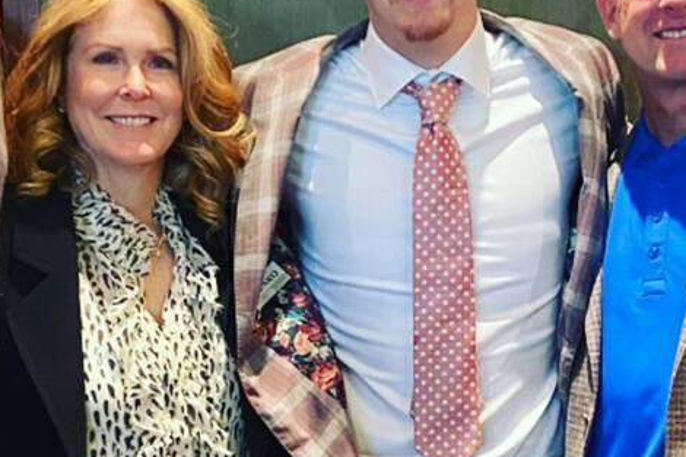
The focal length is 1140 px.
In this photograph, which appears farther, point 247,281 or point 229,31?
point 229,31

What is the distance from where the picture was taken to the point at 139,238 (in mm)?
1804

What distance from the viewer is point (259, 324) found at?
1.84m

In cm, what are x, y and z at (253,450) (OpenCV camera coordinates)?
(-14, 36, 181)

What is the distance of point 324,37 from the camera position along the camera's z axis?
7.18 feet

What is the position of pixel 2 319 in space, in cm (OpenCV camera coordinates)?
(-53, 14, 175)

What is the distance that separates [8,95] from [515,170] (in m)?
0.85

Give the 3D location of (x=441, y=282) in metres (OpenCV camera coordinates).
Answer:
(0.16, 0.09, 1.81)

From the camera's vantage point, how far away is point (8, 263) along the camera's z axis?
69.1 inches

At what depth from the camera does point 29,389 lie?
1.71 m

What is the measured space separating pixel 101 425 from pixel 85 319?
0.54 feet

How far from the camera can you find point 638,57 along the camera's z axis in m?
1.75

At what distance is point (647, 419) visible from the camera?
164cm

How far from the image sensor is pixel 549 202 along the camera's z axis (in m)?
1.87

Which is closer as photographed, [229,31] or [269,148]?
[269,148]

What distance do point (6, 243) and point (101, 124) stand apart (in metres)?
0.24

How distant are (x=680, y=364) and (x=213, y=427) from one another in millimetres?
692

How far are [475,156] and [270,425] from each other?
548 millimetres

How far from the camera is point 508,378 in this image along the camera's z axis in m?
1.83

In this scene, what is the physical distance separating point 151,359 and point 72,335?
122mm
